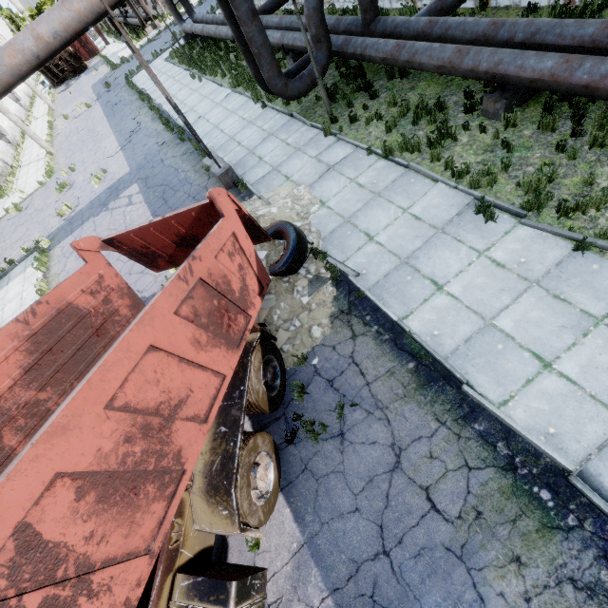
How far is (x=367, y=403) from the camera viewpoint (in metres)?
5.18

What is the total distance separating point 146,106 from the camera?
1984 centimetres

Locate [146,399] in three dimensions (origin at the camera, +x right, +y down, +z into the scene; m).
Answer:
(-1.44, 0.88, 2.79)

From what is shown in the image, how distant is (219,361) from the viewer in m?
3.81

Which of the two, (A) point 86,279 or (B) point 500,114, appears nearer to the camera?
(A) point 86,279

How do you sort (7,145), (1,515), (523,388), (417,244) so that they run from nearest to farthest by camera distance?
1. (1,515)
2. (523,388)
3. (417,244)
4. (7,145)

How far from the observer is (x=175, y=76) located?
2064cm

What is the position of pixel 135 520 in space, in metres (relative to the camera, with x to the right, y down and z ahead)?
(-1.38, 1.77, 2.49)

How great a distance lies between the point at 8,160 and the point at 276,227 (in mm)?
33457

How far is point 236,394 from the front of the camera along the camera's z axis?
14.9 feet

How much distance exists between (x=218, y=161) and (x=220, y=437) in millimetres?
9382

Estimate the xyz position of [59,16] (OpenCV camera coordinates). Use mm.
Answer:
(-5202, -6111, 6465)

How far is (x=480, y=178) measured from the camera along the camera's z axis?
6.23 meters

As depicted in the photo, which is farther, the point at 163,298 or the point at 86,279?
the point at 86,279

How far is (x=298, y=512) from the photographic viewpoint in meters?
4.77

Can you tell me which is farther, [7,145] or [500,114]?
[7,145]

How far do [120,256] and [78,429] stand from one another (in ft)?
35.0

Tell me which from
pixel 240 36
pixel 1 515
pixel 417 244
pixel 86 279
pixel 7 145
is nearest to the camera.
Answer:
pixel 1 515

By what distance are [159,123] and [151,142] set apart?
2093mm

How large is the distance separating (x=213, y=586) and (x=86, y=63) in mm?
57927

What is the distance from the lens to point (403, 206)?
7047mm

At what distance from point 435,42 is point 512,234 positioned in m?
6.41

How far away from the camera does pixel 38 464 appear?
1939 mm
